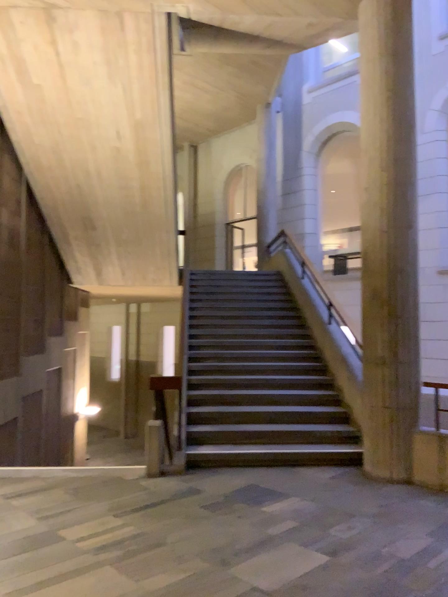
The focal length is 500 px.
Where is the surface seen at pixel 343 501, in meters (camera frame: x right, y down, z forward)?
(0.98, 1.71, 4.07)

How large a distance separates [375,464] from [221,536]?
1.95 m

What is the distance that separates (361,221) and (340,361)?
1398 mm

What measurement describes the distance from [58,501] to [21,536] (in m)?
0.66

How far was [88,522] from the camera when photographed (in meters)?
3.64

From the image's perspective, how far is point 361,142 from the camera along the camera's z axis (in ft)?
16.3

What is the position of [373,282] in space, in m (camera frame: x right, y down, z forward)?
(1.44, -0.09, 4.79)

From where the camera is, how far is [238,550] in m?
3.20

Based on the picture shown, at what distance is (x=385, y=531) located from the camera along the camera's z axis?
138 inches

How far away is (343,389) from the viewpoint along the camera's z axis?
494 cm

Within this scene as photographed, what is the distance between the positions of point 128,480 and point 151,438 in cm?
43

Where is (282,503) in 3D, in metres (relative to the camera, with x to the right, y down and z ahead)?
(0.48, 1.71, 4.03)

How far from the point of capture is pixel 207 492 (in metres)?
4.32

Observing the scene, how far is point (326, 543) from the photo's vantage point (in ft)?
10.8

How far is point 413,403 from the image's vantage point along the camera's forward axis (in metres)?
4.64

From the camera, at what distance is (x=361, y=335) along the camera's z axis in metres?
4.84

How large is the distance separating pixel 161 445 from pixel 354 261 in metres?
2.63
